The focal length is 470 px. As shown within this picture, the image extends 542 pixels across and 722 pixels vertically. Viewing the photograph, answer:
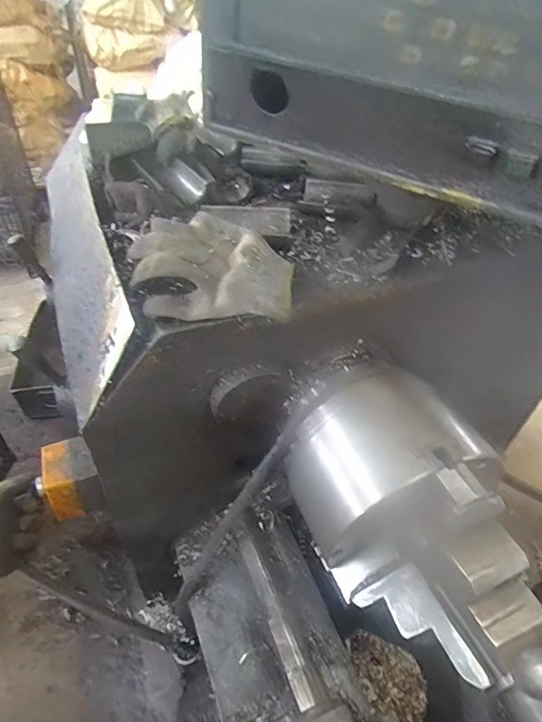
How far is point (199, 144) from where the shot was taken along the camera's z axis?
0.615m

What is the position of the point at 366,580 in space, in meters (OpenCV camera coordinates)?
(0.094, 0.217, 0.454)

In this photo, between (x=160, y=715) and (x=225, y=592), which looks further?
(x=160, y=715)

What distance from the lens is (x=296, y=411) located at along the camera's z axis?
529 mm

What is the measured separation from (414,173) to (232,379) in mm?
274

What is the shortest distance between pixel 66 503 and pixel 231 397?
0.256m

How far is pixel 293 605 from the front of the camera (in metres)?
0.551

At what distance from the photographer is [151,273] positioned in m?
0.448

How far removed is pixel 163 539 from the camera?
67.7 centimetres

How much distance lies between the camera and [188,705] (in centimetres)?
112.7

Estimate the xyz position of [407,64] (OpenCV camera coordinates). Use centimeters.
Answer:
(11.6, -25.2, 40.0)

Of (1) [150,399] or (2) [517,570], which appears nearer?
(2) [517,570]

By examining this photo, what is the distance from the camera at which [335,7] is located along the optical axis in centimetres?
40.5

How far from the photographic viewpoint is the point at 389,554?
0.465 m

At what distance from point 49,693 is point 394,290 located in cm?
131.4

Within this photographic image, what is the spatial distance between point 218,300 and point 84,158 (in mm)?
421

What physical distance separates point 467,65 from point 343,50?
108mm

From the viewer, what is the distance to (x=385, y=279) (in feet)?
1.677

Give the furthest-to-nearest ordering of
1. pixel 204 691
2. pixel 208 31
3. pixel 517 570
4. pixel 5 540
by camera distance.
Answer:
1. pixel 204 691
2. pixel 5 540
3. pixel 208 31
4. pixel 517 570

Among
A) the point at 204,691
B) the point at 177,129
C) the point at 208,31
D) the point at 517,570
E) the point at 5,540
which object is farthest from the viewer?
the point at 204,691

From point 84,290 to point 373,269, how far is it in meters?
0.323

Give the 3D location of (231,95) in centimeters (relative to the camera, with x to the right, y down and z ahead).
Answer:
(-4.3, -28.6, 50.8)

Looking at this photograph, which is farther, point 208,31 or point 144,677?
point 144,677
